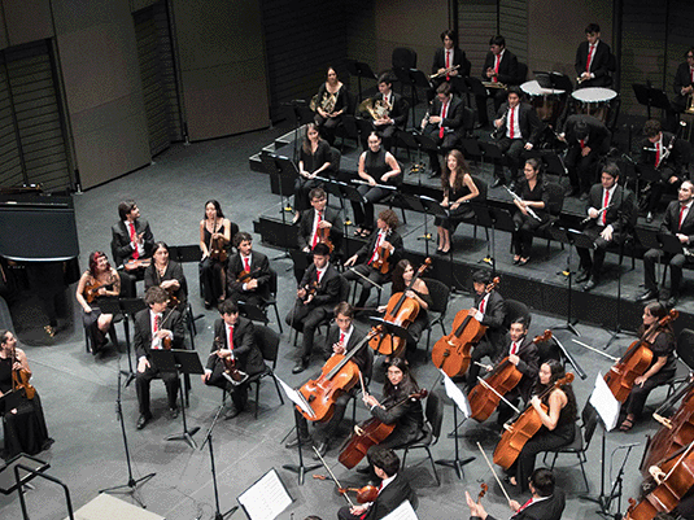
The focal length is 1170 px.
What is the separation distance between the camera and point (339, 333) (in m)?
11.8

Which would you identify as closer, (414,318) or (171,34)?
(414,318)

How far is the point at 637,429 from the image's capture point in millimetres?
11155

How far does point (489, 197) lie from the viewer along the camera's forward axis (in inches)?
585

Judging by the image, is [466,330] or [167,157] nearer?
[466,330]

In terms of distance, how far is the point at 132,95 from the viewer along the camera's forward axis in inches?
721

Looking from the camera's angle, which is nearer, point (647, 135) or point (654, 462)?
point (654, 462)

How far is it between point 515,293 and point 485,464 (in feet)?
11.1

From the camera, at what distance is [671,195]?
1454 centimetres

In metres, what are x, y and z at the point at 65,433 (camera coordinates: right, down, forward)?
(-2.83, 1.75, 11.73)

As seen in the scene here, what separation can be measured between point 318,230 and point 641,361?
4.23 meters

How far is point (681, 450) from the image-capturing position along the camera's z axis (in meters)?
9.26

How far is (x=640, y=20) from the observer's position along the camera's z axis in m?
17.3

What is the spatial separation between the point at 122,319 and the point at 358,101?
7.72 m

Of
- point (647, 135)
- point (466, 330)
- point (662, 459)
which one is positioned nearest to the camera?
point (662, 459)

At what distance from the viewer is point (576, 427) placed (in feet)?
33.3

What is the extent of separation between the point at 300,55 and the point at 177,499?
11.3 meters

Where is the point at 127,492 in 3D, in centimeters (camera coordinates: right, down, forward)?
(-203, 215, 1076)

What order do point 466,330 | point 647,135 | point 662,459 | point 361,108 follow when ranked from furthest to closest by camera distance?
point 361,108, point 647,135, point 466,330, point 662,459

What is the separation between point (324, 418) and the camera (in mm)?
11122

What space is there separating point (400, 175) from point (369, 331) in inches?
109

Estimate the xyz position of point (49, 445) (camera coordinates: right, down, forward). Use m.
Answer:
(-2.94, 1.83, 11.52)

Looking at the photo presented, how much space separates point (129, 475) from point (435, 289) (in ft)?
12.0
